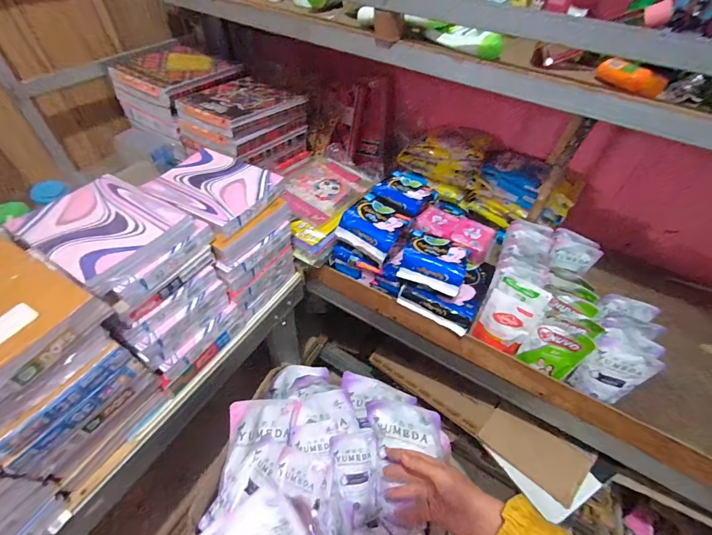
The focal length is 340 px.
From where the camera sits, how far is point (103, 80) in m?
0.813

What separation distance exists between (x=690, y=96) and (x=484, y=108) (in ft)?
1.403

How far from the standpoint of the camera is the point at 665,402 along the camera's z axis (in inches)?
24.85

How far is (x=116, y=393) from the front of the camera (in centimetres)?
47.0

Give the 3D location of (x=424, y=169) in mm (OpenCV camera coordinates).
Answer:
(174, -249, 866)

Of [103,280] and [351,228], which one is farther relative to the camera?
[351,228]

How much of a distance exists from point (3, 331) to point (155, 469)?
0.796 m

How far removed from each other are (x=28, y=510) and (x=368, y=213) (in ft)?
2.194

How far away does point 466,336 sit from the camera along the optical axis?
25.93 inches

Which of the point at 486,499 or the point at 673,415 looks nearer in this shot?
the point at 486,499

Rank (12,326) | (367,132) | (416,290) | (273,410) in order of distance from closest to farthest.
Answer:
(12,326) → (273,410) → (416,290) → (367,132)

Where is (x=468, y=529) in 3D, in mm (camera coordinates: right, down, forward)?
(132, 306, 398)

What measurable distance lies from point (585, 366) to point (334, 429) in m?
0.447

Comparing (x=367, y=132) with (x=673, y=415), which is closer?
(x=673, y=415)

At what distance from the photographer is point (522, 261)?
0.656 metres

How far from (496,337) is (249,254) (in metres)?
0.476

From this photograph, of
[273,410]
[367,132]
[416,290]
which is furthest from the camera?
[367,132]

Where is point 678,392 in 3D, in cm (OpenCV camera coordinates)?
(59.2, 23.0, 62.3)

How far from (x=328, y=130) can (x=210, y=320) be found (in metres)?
0.606

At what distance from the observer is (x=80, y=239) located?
0.471 metres

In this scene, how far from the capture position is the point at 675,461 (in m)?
0.573

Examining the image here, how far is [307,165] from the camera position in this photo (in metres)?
0.918

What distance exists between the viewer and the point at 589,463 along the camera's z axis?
66.2cm
